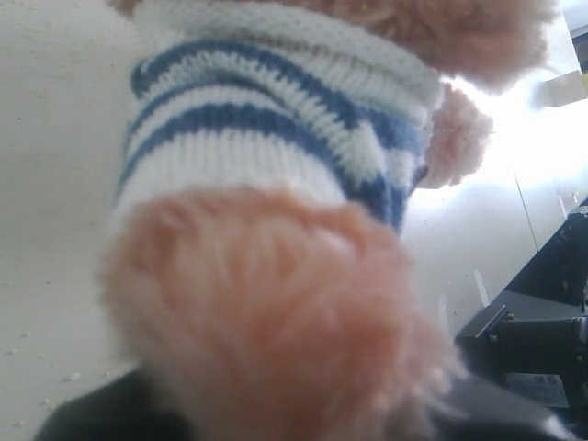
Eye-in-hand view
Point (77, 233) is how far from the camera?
~259 mm
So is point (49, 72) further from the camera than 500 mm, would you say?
no
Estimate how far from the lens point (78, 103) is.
~279 mm
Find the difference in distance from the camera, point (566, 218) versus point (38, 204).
~815 mm
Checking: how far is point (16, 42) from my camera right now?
~261 mm
